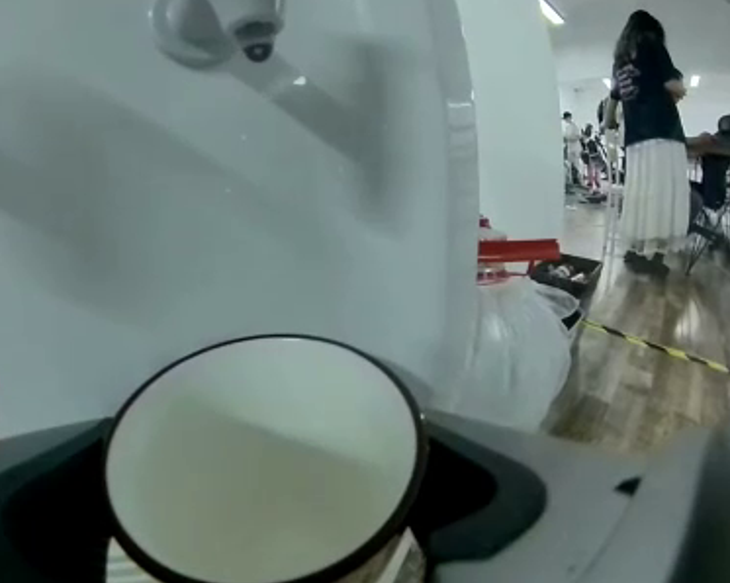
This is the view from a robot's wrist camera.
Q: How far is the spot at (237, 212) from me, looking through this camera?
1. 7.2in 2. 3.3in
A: 2
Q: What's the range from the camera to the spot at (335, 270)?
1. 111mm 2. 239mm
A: 1
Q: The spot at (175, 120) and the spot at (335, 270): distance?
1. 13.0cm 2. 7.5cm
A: 2
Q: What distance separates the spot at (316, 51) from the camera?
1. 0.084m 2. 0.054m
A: 1
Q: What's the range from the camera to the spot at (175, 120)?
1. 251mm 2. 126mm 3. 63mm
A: 3
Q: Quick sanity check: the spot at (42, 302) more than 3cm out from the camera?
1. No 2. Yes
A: 2
